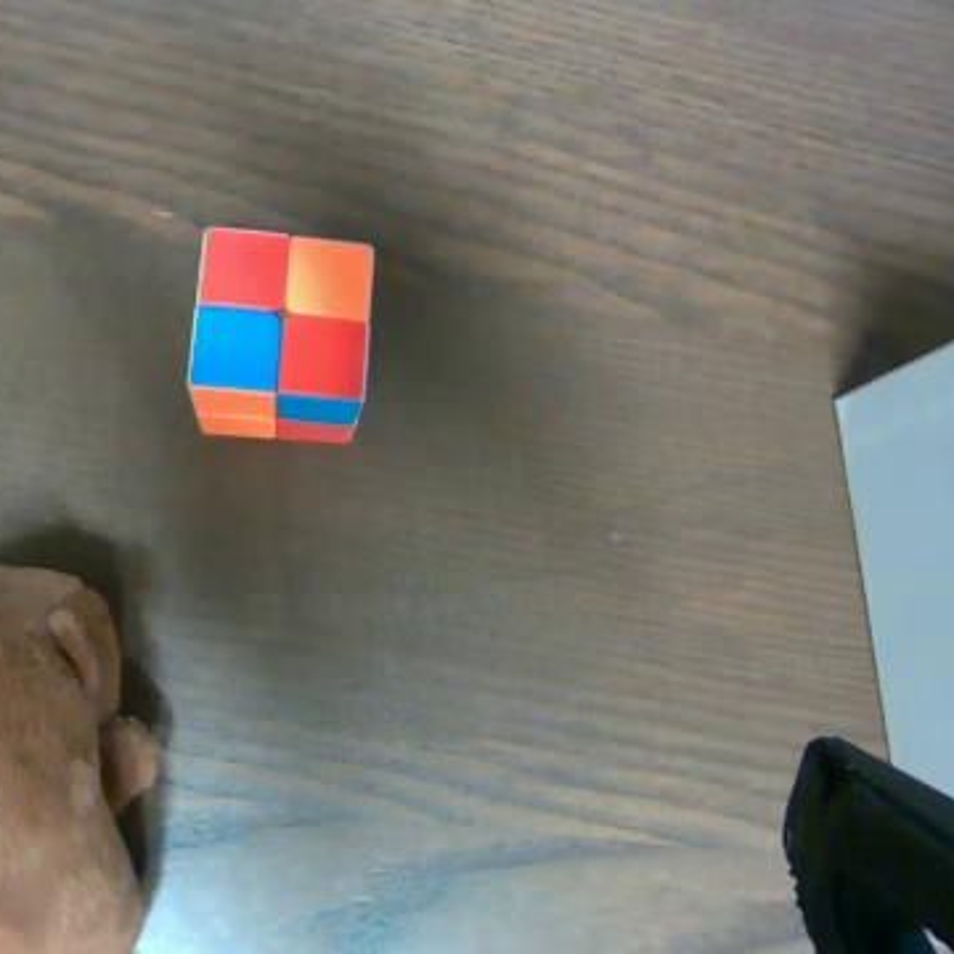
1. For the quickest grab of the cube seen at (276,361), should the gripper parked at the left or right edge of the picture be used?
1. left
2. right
1
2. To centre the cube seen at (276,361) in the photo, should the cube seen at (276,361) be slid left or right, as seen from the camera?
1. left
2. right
2
